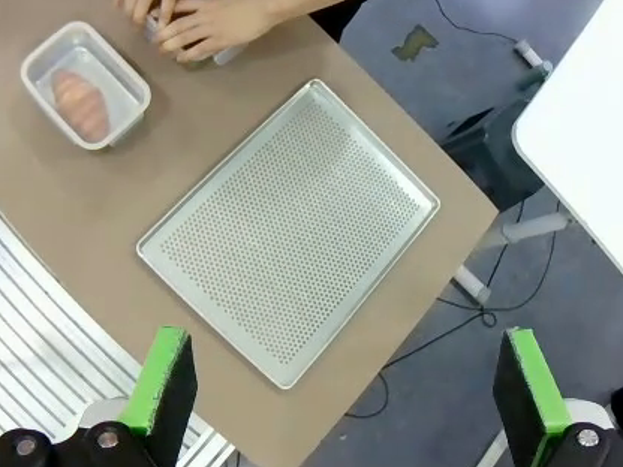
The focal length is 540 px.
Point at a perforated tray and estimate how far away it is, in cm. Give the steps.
Location: (282, 240)
Endpoints: (208, 320), (384, 145)
Apparent size = √((384 − 208)² + (320 − 145)²) = 248 px
Physical size ≈ 40.2 cm
Depth = focal length × physical size / apparent size = 540 × 40.2 / 248 = 87.5 cm
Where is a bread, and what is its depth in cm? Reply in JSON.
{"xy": [80, 101], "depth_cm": 71.9}
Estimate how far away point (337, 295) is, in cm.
82.8
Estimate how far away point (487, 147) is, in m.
1.53
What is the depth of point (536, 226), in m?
1.33
